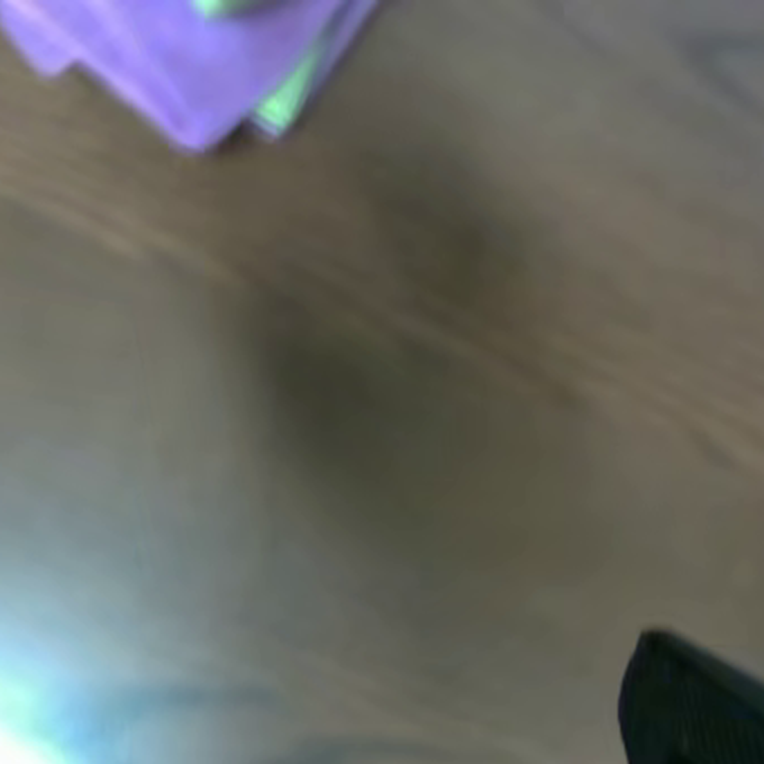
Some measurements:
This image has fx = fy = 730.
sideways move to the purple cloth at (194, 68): Left by 3.8 cm
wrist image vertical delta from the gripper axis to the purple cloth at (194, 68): Up by 6.5 cm
